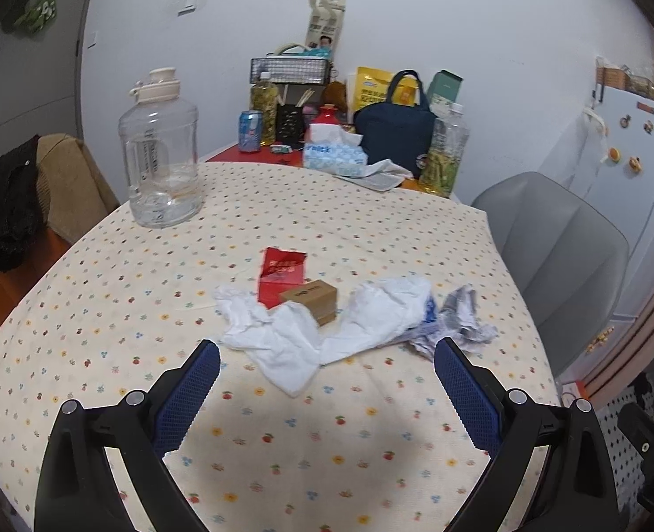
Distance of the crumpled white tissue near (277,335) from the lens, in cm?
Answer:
That's 20.1 cm.
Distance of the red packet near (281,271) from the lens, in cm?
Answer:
That's 27.7 cm.
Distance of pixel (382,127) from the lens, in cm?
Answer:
That's 60.5 cm.
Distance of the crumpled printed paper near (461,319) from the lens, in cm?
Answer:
That's 21.0 cm.
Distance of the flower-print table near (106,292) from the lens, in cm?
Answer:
That's 23.0 cm.
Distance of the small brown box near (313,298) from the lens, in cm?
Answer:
That's 22.7 cm.
